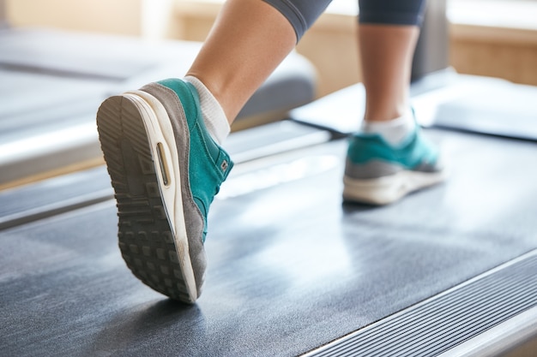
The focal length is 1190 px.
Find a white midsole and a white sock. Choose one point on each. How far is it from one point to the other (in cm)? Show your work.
White midsole: at (173, 187), depth ≈ 136.3 cm
White sock: at (211, 111), depth ≈ 139.4 cm
Offset in the image plane ≈ 9.8 cm
Depth offset = 139.4 − 136.3 = 3.1 cm
Straight-line distance = √(offset in the image plane² + depth offset²) = √(9.8² + 3.1²) = 10.3 cm
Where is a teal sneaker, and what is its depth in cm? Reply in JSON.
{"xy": [162, 183], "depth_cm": 134.8}
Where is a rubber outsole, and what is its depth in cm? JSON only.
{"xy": [140, 199], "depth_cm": 135.6}
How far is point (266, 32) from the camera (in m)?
1.41
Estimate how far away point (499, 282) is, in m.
1.55
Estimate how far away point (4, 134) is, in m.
2.09
